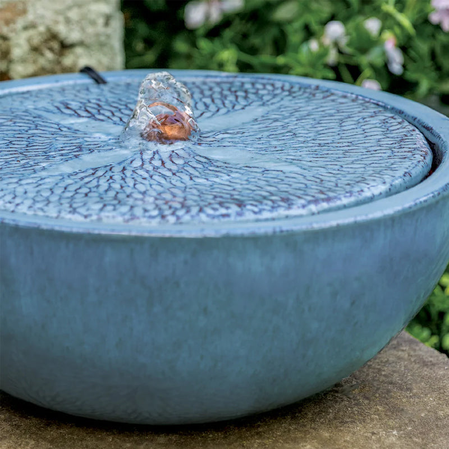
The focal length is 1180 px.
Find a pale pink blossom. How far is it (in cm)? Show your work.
Location: (393, 56)
Opposite edges: (389, 37), (398, 74)
Apparent size = sqrt((398 - 389)^2 + (74 - 37)^2) = 38 px
Actual size ≈ 4.2 cm
Distance from the camera = focal length * actual size / apparent size = 1180 * 4.2 / 38 = 130.4 cm
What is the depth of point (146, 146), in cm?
85.4
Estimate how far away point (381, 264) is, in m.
0.767
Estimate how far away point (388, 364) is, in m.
0.925
